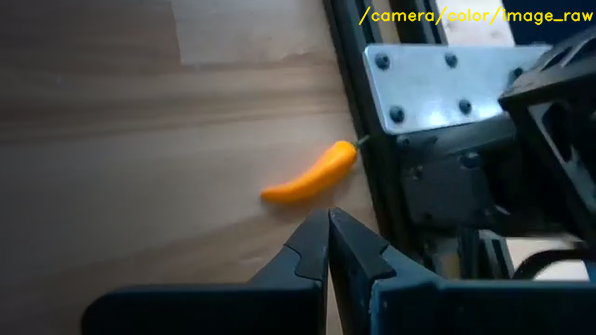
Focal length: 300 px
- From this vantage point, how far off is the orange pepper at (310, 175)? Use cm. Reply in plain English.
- It's roughly 16.2 cm from the lens.
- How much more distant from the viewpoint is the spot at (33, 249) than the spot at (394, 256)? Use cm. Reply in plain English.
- It's 4.8 cm farther away.
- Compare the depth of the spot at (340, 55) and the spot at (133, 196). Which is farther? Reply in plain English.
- the spot at (340, 55)
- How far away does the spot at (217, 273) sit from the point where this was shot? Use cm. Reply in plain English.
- About 14.2 cm from the camera.
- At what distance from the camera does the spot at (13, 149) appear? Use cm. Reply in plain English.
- It's roughly 12.0 cm from the lens.
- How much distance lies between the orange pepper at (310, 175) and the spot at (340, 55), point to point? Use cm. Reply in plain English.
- ~7.9 cm
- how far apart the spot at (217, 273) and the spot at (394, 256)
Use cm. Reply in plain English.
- Close to 10.0 cm.
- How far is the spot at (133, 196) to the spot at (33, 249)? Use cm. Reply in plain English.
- They're about 3.9 cm apart.
